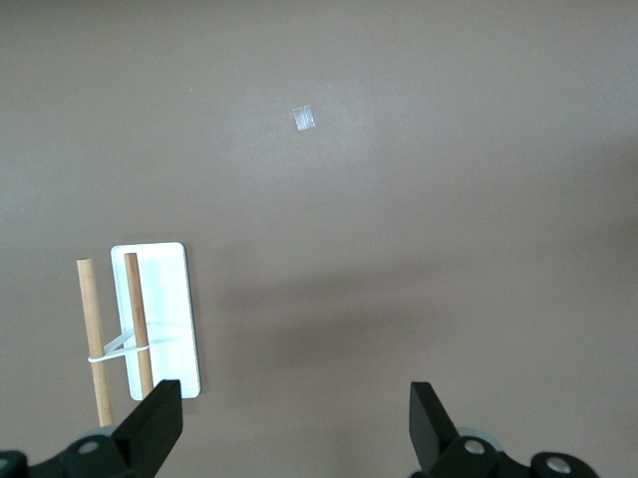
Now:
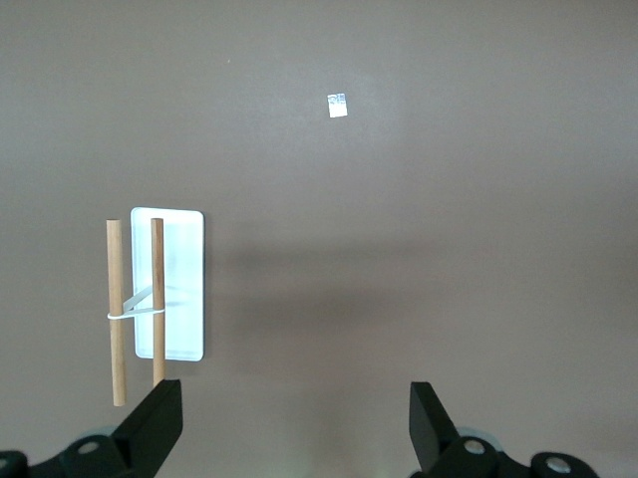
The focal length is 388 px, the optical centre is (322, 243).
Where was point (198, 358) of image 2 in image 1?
[195, 395]
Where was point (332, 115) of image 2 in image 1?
[300, 127]
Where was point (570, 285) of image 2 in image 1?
[575, 271]
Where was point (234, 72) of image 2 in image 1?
[197, 99]
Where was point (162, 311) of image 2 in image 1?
[147, 347]
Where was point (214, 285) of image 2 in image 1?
[203, 316]
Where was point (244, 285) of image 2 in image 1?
[233, 312]
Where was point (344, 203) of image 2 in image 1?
[324, 215]
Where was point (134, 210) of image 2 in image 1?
[113, 249]
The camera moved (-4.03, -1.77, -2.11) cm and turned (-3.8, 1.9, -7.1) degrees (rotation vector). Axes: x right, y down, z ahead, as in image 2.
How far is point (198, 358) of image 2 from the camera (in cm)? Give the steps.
Match in image 1: (195, 395)
Lens distortion: small
With the camera's turn undone = (195, 395) rotated by (3.8, -1.9, 7.1) degrees = (167, 350)
Parallax in x = 167 - 198 = -31 px
Pixels from centre = 167 - 322 = -155 px
Depth = (focal length × move right - pixels from centre × move ahead) / parallax = (388 × (-4.03) - (-155) × (-2.11)) / (-31) = (-1563.64 - 327.05) / (-31) = -1890.69 / (-31) = 61.0 cm
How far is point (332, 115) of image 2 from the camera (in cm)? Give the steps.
Match in image 1: (300, 127)
Lens distortion: small
With the camera's turn undone = (300, 127) rotated by (3.8, -1.9, 7.1) degrees = (303, 95)
Parallax in x = 303 - 332 = -29 px
Pixels from centre = 303 - 322 = -19 px
Depth = (focal length × move right - pixels from centre × move ahead) / parallax = (388 × (-4.03) - (-19) × (-2.11)) / (-29) = (-1563.64 - 40.09) / (-29) = -1603.73 / (-29) = 55.3 cm
